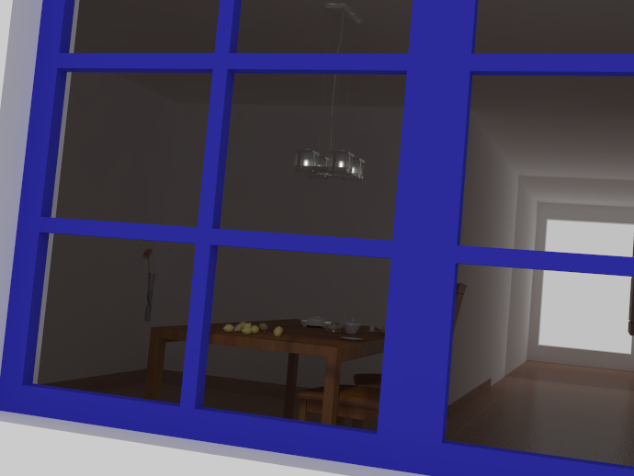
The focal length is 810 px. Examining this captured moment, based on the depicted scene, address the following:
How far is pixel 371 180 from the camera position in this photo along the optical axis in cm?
681

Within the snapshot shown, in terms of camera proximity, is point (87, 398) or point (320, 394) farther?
point (320, 394)

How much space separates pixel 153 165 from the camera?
23.6 ft

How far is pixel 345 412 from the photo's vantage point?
12.4ft

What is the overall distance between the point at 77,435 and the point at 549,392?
25.5 ft

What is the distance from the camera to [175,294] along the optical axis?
7.36 meters

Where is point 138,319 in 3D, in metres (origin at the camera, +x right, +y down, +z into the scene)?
(-1.53, 0.70, 7.14)

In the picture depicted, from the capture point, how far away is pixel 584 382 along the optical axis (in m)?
9.93

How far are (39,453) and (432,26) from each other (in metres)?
1.06

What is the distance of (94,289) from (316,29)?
291cm

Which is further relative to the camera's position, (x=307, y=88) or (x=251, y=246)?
(x=307, y=88)

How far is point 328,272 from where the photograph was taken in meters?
6.88

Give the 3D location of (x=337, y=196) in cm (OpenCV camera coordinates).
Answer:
(18, -35, 690)

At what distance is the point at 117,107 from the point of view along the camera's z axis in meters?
6.63

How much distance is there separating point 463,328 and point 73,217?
327cm

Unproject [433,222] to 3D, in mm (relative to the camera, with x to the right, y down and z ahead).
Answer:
(202, -26, 1408)

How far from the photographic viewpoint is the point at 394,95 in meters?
6.35

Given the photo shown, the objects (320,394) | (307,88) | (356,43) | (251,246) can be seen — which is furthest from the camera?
(307,88)

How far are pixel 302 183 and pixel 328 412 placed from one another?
3.77 meters

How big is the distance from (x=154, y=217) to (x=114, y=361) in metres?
1.29

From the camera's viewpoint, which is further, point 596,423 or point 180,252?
point 180,252

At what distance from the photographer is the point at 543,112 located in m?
6.45

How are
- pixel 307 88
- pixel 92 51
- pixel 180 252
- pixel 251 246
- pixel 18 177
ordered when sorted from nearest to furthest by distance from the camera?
pixel 251 246 < pixel 18 177 < pixel 92 51 < pixel 307 88 < pixel 180 252
